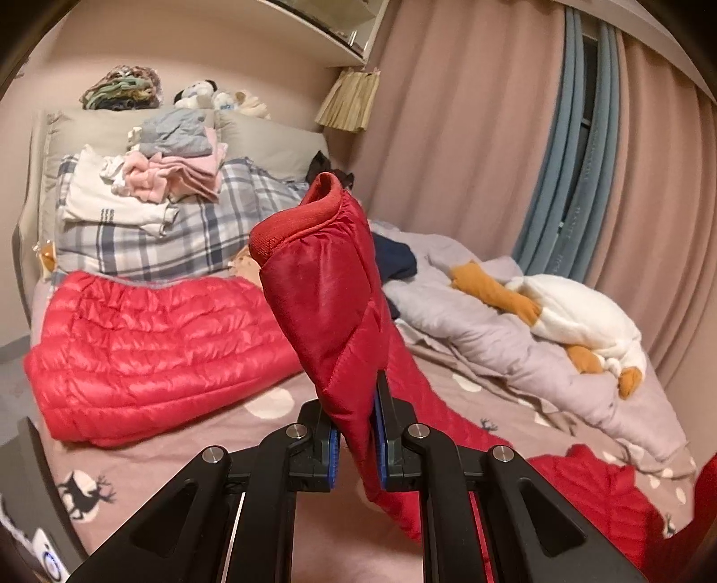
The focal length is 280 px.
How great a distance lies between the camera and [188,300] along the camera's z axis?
36.4cm

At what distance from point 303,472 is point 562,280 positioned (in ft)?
2.881

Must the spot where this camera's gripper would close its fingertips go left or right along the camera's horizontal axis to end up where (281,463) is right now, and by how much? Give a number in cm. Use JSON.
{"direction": "left", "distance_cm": 2.0}

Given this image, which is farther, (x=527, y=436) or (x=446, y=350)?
(x=446, y=350)

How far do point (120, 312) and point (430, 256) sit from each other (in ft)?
3.313

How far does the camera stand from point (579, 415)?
0.419 meters

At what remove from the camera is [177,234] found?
547mm

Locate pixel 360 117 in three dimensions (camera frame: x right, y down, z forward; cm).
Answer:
(1.4, -101.9, 123.4)

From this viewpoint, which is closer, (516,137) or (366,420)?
(366,420)

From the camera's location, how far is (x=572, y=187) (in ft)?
3.133

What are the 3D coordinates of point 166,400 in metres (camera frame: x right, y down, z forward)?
(-0.218, 0.105, 0.249)

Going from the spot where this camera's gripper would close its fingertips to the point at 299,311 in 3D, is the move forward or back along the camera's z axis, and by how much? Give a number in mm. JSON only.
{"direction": "back", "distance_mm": 54}

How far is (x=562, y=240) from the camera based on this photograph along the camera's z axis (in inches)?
41.38

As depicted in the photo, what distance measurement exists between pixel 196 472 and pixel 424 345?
57.7 centimetres

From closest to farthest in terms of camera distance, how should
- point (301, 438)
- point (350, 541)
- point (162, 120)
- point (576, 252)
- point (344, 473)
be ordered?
point (301, 438) → point (350, 541) → point (344, 473) → point (162, 120) → point (576, 252)

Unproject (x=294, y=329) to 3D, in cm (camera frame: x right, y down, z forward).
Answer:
(-1.8, 0.6, 7.8)

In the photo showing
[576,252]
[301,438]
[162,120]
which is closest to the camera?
[301,438]

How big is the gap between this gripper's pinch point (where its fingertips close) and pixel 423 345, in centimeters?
49.1

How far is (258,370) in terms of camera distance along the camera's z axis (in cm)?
35.5

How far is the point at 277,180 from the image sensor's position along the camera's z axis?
3.236 ft

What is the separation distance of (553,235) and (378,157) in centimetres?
102.9

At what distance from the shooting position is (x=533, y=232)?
43.04 inches

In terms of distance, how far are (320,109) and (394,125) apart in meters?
0.489

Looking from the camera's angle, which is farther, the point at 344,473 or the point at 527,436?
the point at 527,436

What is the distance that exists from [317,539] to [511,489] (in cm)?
26.5

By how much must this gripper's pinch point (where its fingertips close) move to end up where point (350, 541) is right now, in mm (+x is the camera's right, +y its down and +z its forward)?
(-7, 212, 87)

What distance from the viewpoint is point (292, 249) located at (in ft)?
0.248
